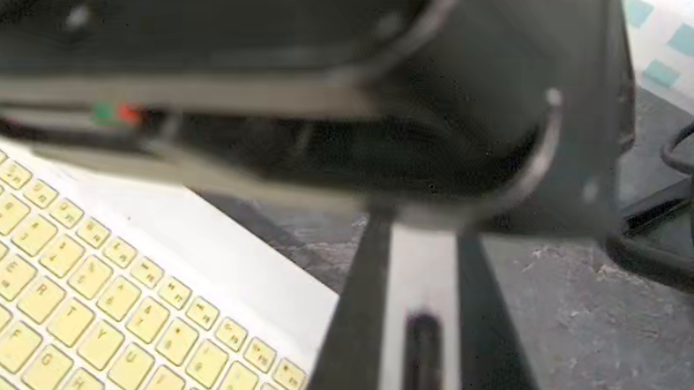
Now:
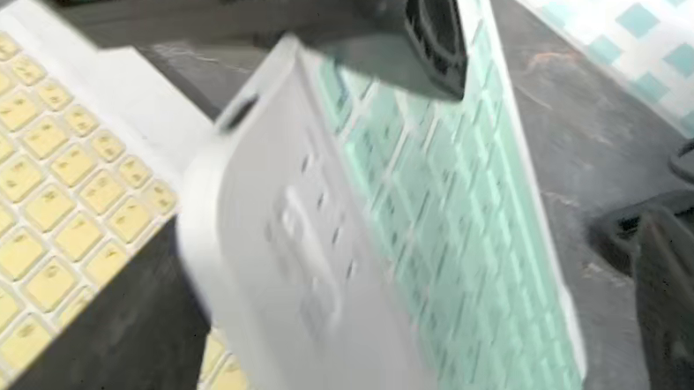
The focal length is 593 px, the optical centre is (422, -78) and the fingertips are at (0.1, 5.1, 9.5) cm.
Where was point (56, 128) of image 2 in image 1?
[45, 224]
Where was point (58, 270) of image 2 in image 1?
[54, 357]
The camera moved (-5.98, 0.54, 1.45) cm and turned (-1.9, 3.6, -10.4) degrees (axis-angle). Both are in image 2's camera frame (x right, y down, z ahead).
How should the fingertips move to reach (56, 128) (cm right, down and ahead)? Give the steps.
Match in image 1: (45, 224)
Lens distortion: small
Without the rotation = (45, 224) rotated by (1.9, -3.6, 10.4) degrees = (-52, 135)
Shift in x = -52 - 56 = -108 px
Pixels from centre = -52 - 422 = -474 px
Depth = (focal length × move right - pixels from centre × move ahead) / shift = (593 × (-5.98) - (-474) × 1.45) / (-108) = (-3546.14 - (-687.3)) / (-108) = -2858.84 / (-108) = 26.5 cm
Right of the camera ≈ -16.3 cm
Down from the camera ≈ 8.6 cm
Offset = (right, down, depth) - fingertips = (-16.3, 8.6, 26.5) - (0.1, 5.1, 9.5) = (-16.4, 3.5, 17.0) cm
Would the fingertips close on that exact spot? no
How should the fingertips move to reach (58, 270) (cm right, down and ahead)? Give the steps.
Match in image 1: (54, 357)
Lens distortion: small
Without the rotation = (54, 357) rotated by (1.9, -3.6, 10.4) degrees = (-65, 269)
Shift in x = -65 - 58 = -123 px
Pixels from centre = -65 - 422 = -487 px
Depth = (focal length × move right - pixels from centre × move ahead) / shift = (593 × (-5.98) - (-487) × 1.45) / (-123) = (-3546.14 - (-706.15)) / (-123) = -2839.99 / (-123) = 23.1 cm
Right of the camera ≈ -14.2 cm
Down from the camera ≈ 12.7 cm
Offset = (right, down, depth) - fingertips = (-14.2, 12.7, 23.1) - (0.1, 5.1, 9.5) = (-14.3, 7.6, 13.6) cm
Would the fingertips close on that exact spot? no
